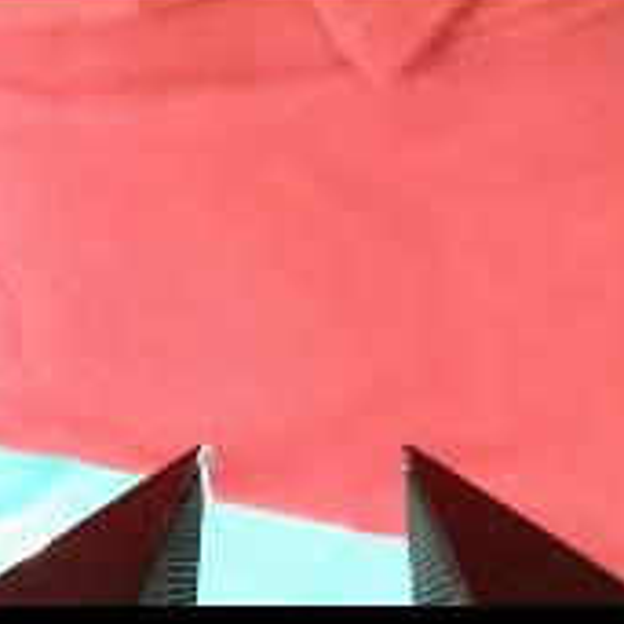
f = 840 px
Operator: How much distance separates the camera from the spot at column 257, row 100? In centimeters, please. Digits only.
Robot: 28.3
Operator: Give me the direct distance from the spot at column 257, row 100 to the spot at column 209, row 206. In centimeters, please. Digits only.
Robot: 4.3
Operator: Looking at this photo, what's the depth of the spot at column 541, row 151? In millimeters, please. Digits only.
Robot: 253
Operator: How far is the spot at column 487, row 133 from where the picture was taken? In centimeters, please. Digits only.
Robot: 25.8
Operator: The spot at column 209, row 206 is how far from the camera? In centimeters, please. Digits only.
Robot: 30.5
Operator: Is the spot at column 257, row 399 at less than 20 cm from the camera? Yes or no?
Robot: no
